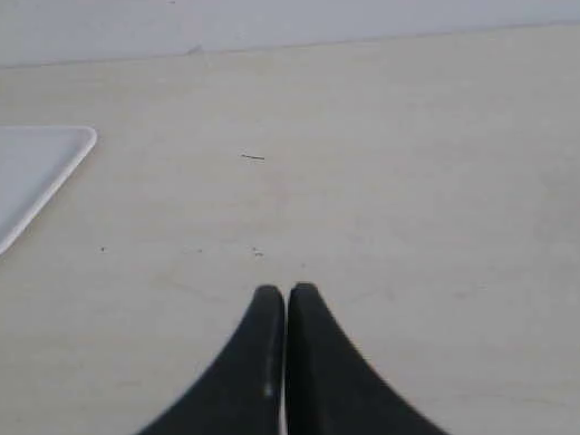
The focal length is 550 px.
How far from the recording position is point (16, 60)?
0.71 meters

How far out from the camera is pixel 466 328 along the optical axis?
30.6 cm

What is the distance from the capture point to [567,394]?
0.27 m

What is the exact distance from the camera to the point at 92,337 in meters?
0.34

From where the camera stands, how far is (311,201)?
41.2 centimetres

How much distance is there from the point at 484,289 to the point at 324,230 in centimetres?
11.2

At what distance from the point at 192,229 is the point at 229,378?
329 millimetres

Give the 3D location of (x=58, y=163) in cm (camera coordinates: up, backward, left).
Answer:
(4.9, -49.3, 20.7)

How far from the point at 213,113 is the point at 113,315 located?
0.846ft

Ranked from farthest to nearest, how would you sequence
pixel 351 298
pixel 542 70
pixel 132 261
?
1. pixel 542 70
2. pixel 132 261
3. pixel 351 298

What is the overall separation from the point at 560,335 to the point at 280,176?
22.9cm

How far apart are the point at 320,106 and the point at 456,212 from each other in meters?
0.20

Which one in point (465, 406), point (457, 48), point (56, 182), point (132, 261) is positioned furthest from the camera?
point (457, 48)

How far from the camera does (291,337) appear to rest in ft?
0.32

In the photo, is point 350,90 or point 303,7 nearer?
point 350,90

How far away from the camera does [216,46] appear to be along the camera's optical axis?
671mm

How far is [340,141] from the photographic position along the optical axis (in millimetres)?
472

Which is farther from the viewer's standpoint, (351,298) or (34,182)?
(34,182)

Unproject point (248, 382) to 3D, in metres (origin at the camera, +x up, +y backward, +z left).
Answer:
(-0.023, -0.080, 0.006)

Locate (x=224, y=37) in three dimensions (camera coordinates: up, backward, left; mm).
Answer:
(221, -662, 80)

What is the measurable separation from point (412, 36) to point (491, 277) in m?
0.39

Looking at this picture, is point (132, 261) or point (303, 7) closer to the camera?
point (132, 261)

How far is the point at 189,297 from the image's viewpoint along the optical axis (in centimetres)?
35.2
